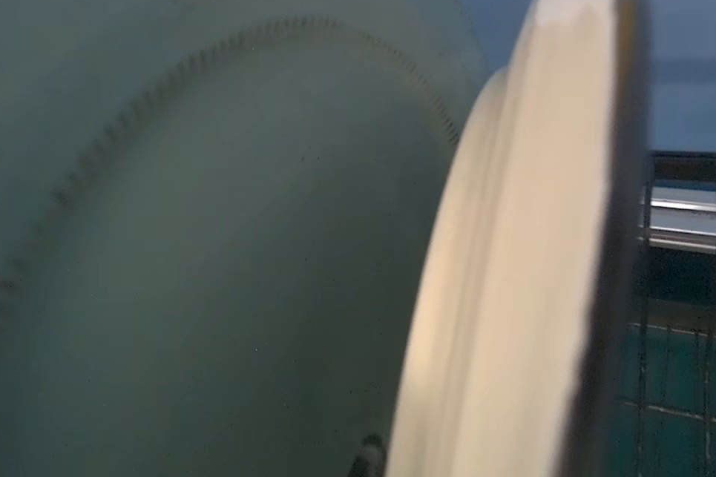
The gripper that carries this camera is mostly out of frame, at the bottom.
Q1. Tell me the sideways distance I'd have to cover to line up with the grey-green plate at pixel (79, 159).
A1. From here, 0.043 meters to the left.

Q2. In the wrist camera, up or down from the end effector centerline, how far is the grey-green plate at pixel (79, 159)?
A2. Jog 0.060 meters up.

